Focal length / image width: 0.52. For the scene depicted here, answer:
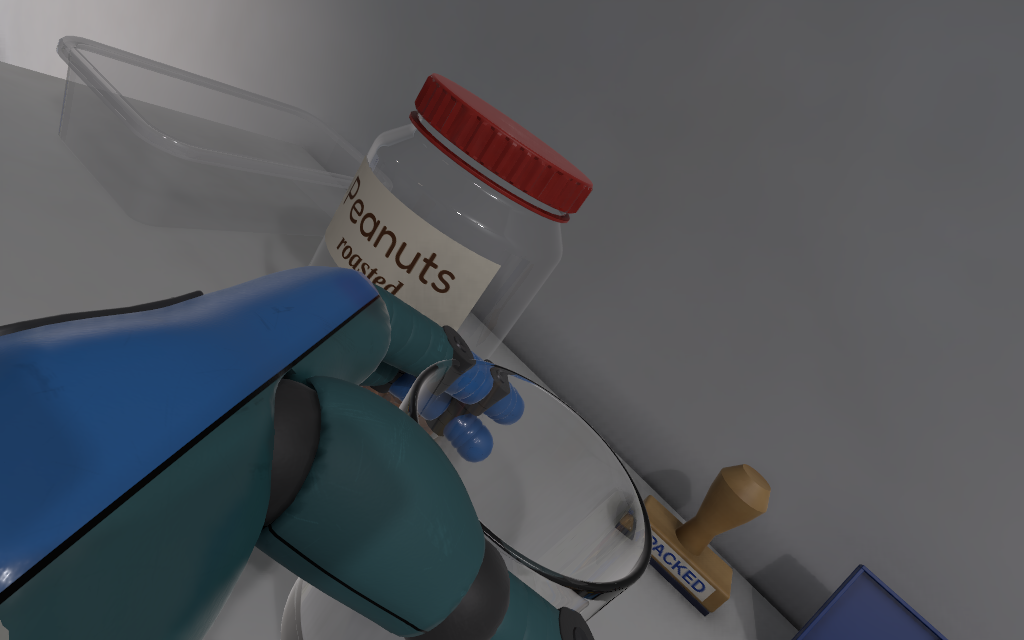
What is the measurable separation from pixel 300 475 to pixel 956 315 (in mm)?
360

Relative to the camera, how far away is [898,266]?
31.6 cm

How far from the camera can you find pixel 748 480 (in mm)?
287

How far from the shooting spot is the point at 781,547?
1.160 feet

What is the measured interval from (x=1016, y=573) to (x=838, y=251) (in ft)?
0.651

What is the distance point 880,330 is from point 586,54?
27.1cm

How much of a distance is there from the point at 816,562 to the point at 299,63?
0.610 metres

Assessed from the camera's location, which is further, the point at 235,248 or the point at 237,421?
the point at 235,248

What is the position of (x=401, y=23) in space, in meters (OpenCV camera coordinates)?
(-0.098, -0.262, 0.481)

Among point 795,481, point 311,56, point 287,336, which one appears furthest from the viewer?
point 311,56

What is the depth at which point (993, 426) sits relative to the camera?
0.981ft

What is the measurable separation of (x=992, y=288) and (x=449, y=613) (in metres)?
0.346

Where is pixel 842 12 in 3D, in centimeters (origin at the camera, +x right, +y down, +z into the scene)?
(19.6, -18.2, 32.4)

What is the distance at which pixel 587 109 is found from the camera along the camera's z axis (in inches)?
15.85

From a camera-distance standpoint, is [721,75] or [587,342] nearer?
[721,75]

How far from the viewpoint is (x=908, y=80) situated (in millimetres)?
310

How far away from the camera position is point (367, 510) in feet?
0.267

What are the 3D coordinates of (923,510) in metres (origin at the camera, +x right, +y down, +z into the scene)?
(0.238, 0.110, 0.316)

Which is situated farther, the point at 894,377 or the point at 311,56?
the point at 311,56

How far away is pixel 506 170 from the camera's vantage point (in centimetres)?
20.9

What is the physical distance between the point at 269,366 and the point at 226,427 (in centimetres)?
1.6

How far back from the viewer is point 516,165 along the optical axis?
8.16 inches

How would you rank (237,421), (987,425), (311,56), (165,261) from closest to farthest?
(237,421)
(165,261)
(987,425)
(311,56)
